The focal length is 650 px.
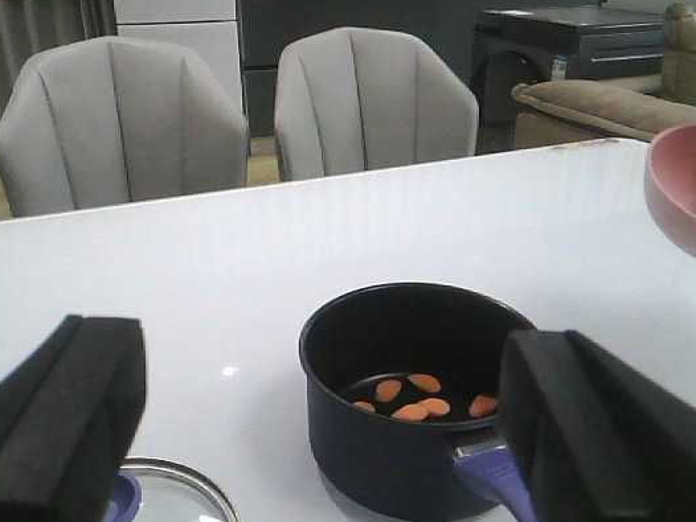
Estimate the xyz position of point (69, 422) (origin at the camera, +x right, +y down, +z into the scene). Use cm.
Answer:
(-3.4, 2.0, 8.1)

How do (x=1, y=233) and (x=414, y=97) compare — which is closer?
(x=1, y=233)

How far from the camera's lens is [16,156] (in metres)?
1.184

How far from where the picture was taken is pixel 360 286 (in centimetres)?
70.7

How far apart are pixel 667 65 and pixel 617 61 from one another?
6.13 inches

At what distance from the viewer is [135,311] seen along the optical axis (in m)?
0.662

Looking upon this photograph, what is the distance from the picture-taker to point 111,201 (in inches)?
53.66

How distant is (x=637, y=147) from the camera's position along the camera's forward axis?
1141mm

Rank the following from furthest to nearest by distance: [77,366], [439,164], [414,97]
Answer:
[414,97] > [439,164] > [77,366]

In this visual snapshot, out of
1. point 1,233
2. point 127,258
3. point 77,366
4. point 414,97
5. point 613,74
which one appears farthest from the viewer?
point 613,74

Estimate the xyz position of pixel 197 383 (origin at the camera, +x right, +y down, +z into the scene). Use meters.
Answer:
(-0.127, 0.104, 0.555)

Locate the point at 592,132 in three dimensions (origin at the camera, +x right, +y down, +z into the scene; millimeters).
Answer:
(656, -346, 1757)

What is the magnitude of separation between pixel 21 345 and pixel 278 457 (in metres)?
0.291

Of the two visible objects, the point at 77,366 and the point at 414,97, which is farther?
the point at 414,97

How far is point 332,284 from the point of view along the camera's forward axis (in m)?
0.710

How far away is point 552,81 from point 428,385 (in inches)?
64.86

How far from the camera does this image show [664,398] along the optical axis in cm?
8.3

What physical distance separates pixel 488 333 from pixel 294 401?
0.164 metres

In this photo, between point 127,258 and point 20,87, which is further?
point 20,87

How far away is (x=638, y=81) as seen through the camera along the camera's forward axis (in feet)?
6.801

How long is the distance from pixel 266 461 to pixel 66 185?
1.006 m

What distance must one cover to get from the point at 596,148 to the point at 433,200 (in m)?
0.394

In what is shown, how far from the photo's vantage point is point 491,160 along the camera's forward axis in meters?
1.089
